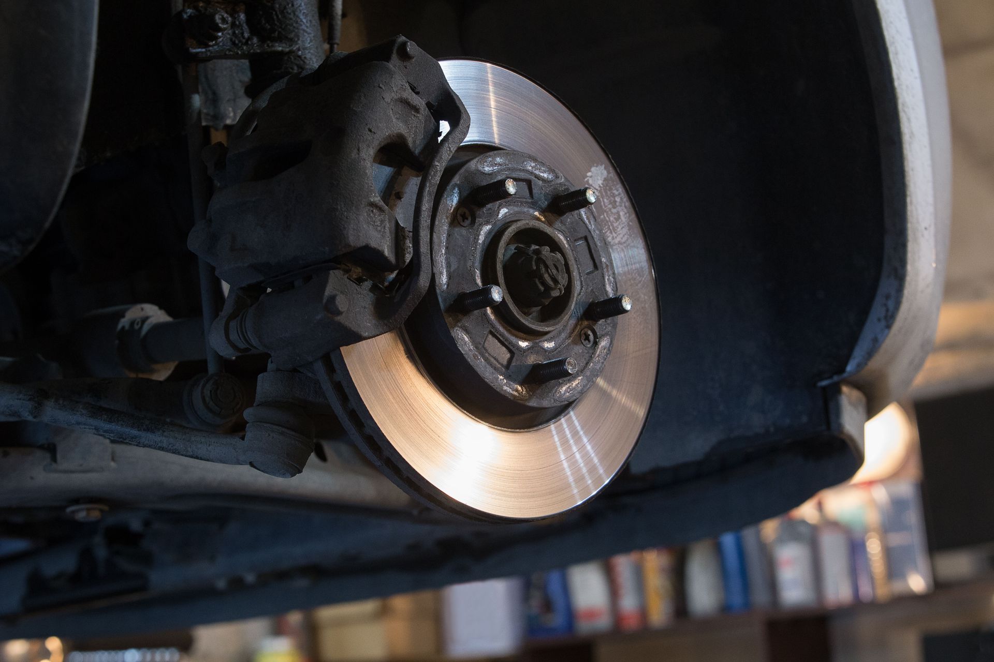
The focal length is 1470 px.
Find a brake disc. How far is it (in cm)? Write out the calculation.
Location: (573, 429)
Edge pixels: (474, 516), (566, 107)
Apparent size = √((566 − 474)² + (516 − 107)²) = 419 px
Real size ≈ 25.0 cm
Depth = focal length × real size ÷ apparent size = 1470 × 25.0 ÷ 419 = 87.7 cm
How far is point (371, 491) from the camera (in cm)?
99.8
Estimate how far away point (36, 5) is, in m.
0.808
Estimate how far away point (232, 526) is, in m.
1.148
